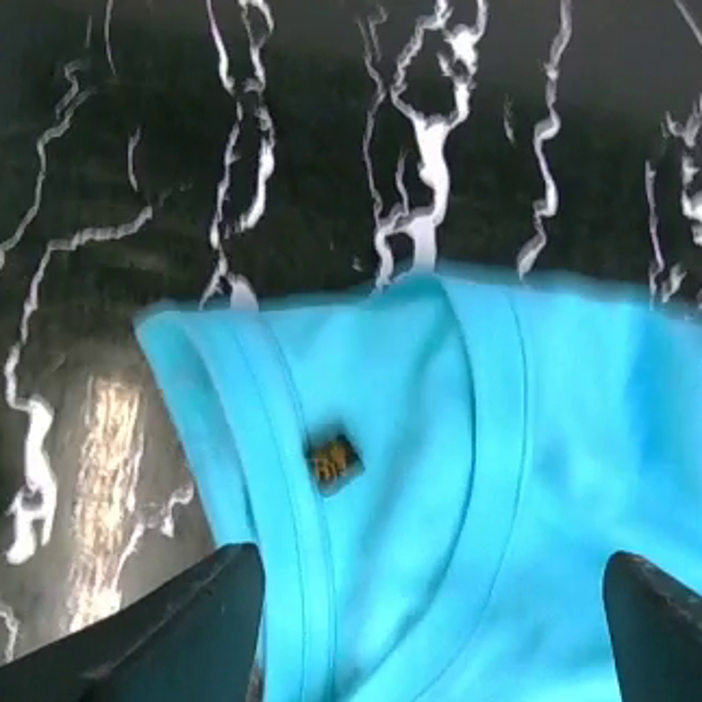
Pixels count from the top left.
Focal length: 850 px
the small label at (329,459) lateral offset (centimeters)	left by 3.4
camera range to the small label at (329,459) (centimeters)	26.4
